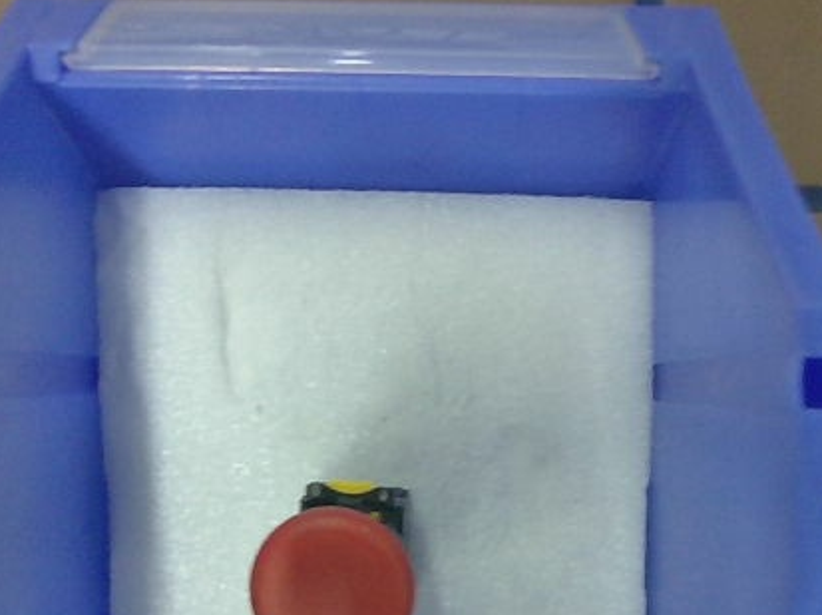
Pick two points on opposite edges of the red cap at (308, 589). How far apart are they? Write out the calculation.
Actual size ≈ 3.7 cm
Endpoints: (251, 589), (412, 589)
Apparent size = 412 − 251 = 161 px
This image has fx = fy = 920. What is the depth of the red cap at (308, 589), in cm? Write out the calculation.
Distance = focal length × actual size ÷ apparent size = 920 × 3.7 ÷ 161 = 21.1 cm
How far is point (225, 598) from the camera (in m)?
0.279
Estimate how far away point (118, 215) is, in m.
0.272
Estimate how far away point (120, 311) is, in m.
0.272
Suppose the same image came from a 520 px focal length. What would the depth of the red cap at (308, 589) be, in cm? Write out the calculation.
Distance = focal length × actual size ÷ apparent size = 520 × 3.7 ÷ 161 = 12.0 cm
